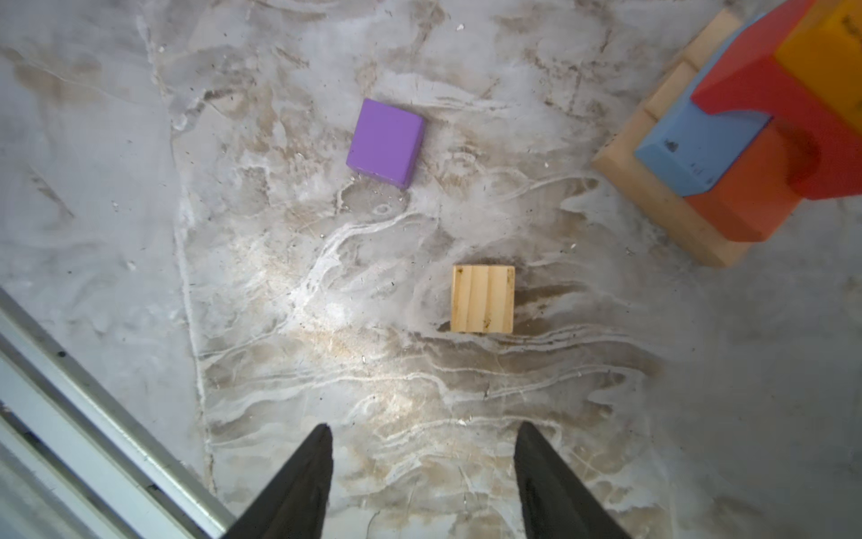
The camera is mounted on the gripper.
[request] Would pushing the natural tan wooden cube at <483, 285> to the left, as seen from the camera, move it toward the red block at <746, 83>?
[reply] no
[request] Looking from the camera, should the label 'the natural tan wooden cube at <483, 285> is on the right of the orange block at <749, 203>' be rejected?
[reply] yes
[request] Splitting the photo down the middle, which half would be safe to throw away if the red block at <746, 83> is needed, right or left?
[reply] left
